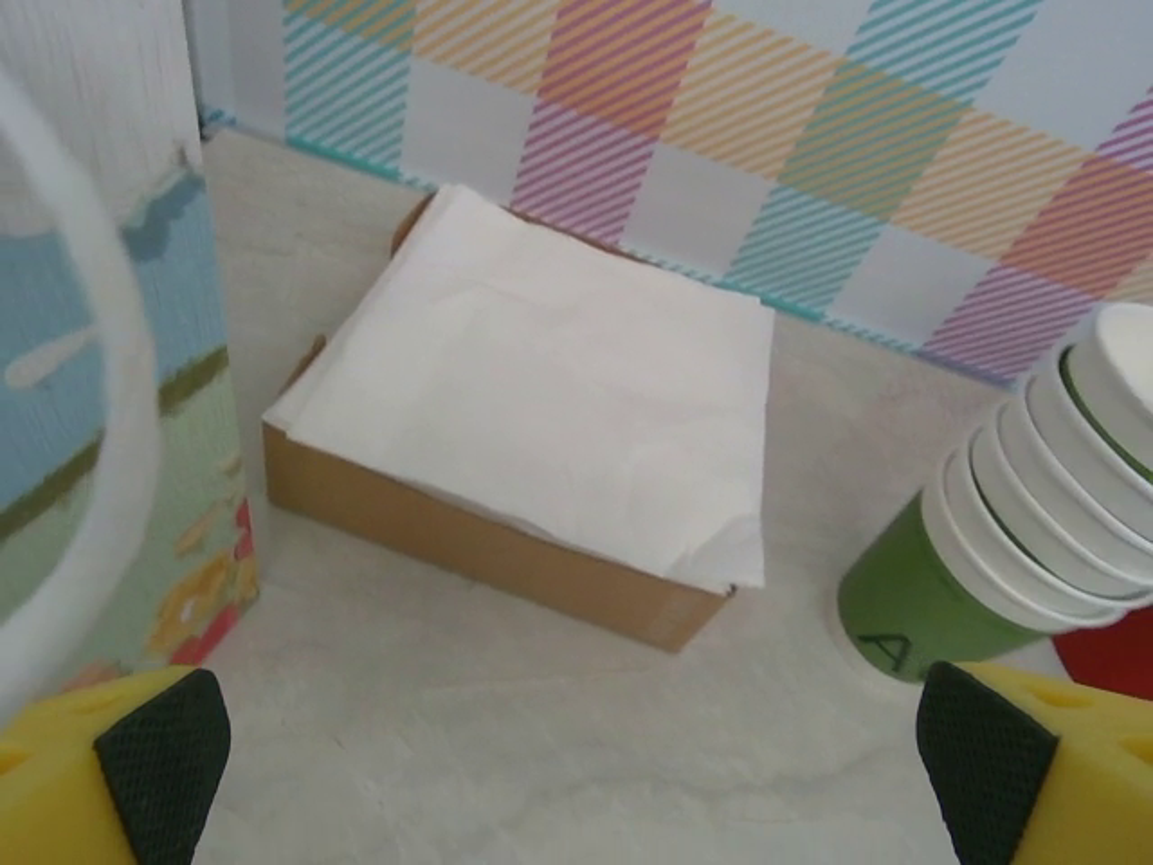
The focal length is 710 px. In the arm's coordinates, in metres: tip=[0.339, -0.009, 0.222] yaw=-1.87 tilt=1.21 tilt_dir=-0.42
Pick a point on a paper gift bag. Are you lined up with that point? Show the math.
Paper gift bag: at (101, 363)
Where the gripper would land, going straight down: below the picture
Gap right in the picture ≈ -0.092 m
Gap up in the picture ≈ 0.074 m
Picture right, in the arm's axes = (cos(yaw), sin(yaw)) = (cos(-1.87), sin(-1.87)) = (-0.295, -0.956)
Picture up, in the arm's axes = (-sin(yaw), cos(yaw)) = (0.956, -0.295)
Move = gap right · picture right + gap up · picture up = -0.092 · (-0.295, -0.956) + 0.074 · (0.956, -0.295) = (0.098, 0.066) m
Target = tip + move = (0.339, -0.009) + (0.098, 0.066) = (0.437, 0.057) m
Length of the move = √(0.098² + 0.066²) = 0.118 m
Lined up (within 0.02 m)? 0.118 ≥ 0.02, so no
